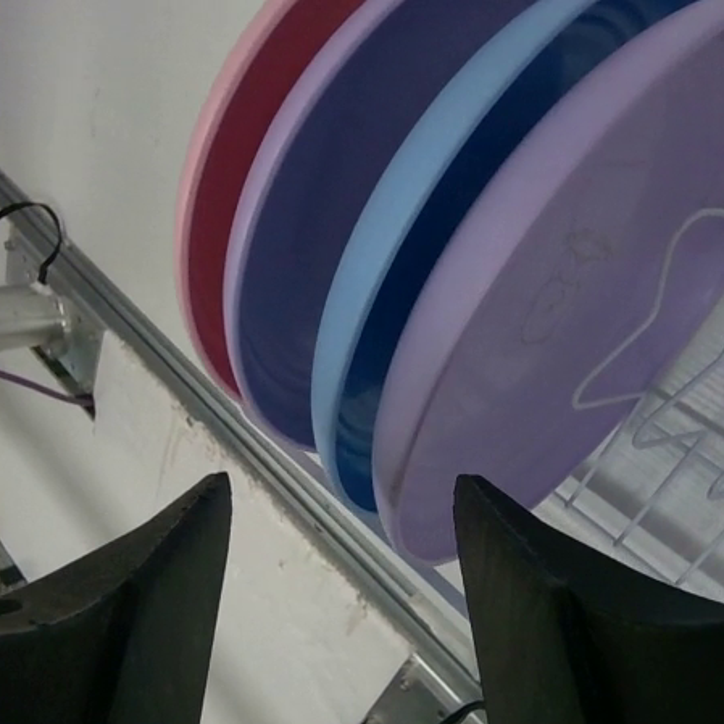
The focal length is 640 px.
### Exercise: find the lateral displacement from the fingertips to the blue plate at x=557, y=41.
4.6cm to the right

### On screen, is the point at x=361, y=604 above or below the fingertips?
below

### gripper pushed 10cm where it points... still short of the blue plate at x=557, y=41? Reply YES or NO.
NO

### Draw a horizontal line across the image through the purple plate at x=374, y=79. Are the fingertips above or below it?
below

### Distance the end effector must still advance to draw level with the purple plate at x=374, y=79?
8.0cm

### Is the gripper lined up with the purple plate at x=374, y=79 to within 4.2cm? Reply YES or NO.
NO

